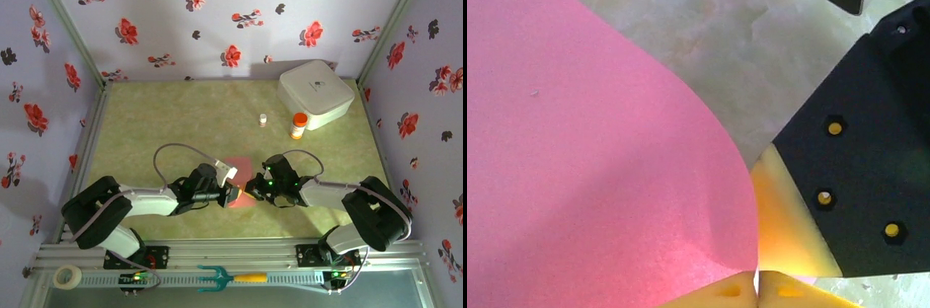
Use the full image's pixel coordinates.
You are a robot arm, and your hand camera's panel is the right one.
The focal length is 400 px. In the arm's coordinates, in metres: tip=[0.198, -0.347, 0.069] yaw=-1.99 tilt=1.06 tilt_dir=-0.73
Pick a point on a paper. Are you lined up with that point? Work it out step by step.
Paper: pixel (561, 205)
Spot straight below the gripper: (681, 290)
Offset right in the image ≈ -0.045 m
Offset up in the image ≈ 0.024 m
Image right, in the arm's axes = (cos(yaw), sin(yaw)) = (cos(-1.99), sin(-1.99)) = (-0.407, -0.913)
Image up, in the arm's axes = (-sin(yaw), cos(yaw)) = (0.913, -0.407)
Move = offset right · image right + offset up · image up = -0.045 · (-0.407, -0.913) + 0.024 · (0.913, -0.407) = (0.040, 0.031) m
New position = tip + move = (0.198, -0.347) + (0.040, 0.031) = (0.238, -0.316) m
Length of the move = √(0.040² + 0.031²) = 0.051 m
Lined up (within 0.02 m)? 0.051 ≥ 0.02, so no
